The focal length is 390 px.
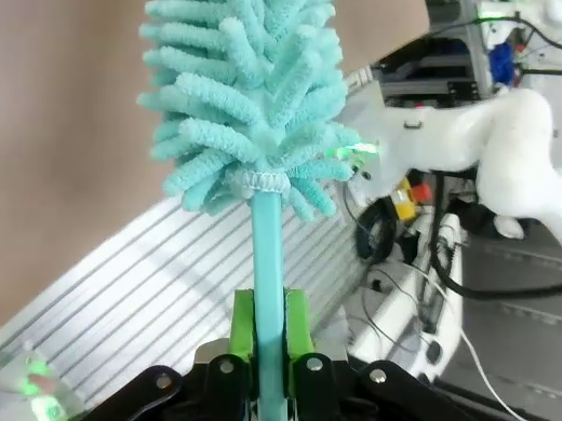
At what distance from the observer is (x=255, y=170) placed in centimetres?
12.2

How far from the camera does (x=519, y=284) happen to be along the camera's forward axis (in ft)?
8.805

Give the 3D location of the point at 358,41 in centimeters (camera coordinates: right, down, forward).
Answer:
(11.9, -25.6, 55.1)

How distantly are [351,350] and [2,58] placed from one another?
760mm

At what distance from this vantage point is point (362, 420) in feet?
0.312

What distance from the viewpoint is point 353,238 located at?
0.861m

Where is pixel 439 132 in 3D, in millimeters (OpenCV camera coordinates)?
(273, -135, 632)

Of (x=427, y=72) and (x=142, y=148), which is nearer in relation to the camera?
(x=142, y=148)

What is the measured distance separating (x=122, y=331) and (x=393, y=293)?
599 mm

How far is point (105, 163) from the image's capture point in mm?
324

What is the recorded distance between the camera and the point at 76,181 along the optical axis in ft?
1.007

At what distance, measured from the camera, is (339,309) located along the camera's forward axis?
863mm

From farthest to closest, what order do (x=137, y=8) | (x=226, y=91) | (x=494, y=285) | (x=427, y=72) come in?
1. (x=494, y=285)
2. (x=427, y=72)
3. (x=137, y=8)
4. (x=226, y=91)

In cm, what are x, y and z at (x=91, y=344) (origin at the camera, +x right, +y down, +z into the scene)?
(-25.8, 18.5, 47.3)

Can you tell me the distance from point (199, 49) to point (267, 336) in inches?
3.86

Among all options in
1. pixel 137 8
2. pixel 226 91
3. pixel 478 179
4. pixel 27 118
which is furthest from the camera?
pixel 478 179

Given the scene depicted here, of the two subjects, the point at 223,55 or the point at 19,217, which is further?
the point at 19,217

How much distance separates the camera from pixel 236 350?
0.372ft

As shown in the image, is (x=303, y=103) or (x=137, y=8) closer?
(x=303, y=103)

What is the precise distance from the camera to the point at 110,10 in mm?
298

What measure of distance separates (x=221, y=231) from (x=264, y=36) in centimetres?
50.3

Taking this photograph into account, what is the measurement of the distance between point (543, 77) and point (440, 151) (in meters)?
2.230

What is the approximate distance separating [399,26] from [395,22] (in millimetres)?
16
